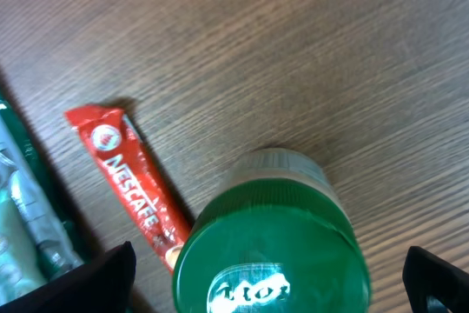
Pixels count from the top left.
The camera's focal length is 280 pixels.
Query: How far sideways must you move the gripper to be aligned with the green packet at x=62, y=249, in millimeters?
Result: left: 127 millimeters
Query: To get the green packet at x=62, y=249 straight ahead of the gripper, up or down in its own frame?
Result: down
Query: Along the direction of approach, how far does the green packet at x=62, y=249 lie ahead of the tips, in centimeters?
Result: about 5.9 centimeters
